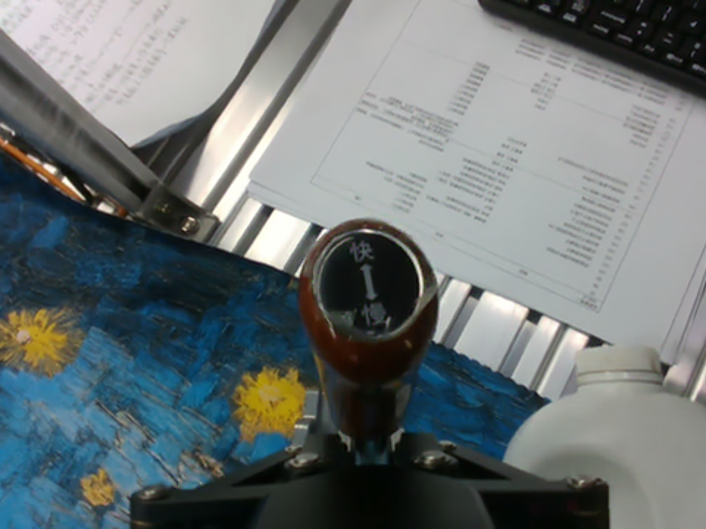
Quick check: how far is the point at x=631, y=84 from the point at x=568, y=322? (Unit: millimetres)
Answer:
178 millimetres.
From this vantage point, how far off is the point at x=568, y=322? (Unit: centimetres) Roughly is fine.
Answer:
41 centimetres.
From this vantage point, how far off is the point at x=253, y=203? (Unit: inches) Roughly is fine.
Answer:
19 inches.
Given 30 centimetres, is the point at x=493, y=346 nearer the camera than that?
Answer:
Nope.
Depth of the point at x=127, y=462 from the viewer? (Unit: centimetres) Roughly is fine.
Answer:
43 centimetres.
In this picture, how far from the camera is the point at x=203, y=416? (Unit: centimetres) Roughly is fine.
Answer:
43 centimetres.
